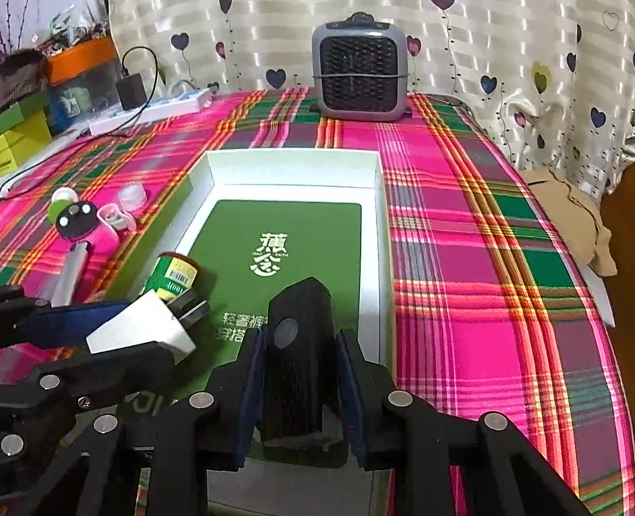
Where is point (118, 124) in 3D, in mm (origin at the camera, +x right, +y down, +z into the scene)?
(-365, -250, 476)

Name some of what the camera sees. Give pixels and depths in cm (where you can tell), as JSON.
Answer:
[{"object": "shallow white tray", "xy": [382, 231]}, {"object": "matte black boxy gadget", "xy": [301, 351], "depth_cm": 10.9}]

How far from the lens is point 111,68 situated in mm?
645

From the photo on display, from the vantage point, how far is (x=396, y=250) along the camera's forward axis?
20.9 cm

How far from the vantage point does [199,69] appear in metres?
0.656

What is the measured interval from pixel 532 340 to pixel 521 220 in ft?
0.394

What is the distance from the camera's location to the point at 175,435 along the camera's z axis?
61mm

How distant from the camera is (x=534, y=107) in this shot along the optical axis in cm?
57.5

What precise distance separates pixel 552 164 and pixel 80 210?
0.935 metres

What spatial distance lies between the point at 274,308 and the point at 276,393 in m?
0.035

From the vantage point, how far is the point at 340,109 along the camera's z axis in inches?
14.72

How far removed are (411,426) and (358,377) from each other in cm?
2.5

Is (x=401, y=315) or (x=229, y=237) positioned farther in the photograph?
(x=229, y=237)

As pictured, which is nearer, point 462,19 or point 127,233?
point 127,233

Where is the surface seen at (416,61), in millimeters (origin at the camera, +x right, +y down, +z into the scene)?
(222, -425, 580)

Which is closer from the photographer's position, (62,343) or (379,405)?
(379,405)

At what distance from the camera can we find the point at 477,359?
0.147 m

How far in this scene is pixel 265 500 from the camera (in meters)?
0.104
